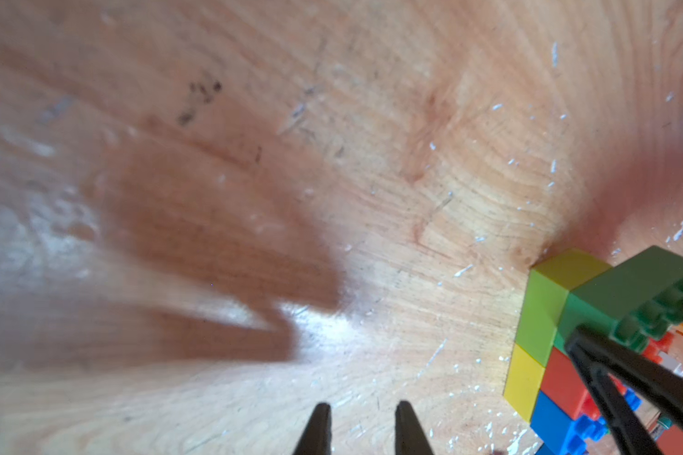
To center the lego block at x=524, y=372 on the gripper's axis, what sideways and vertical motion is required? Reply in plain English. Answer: To center the lego block at x=524, y=372 on the tool axis, the gripper moves 91 mm to the right and 51 mm down.
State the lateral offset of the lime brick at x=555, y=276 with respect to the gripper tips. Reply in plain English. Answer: Roughly 90 mm to the right for the lime brick at x=555, y=276.
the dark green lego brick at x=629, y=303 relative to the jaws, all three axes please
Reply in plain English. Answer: Move 114 mm to the right, 7 mm up and 45 mm forward.
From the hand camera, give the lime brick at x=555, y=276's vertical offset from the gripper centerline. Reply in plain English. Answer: 10 mm up.
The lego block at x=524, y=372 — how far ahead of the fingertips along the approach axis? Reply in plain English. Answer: Something like 62 mm.
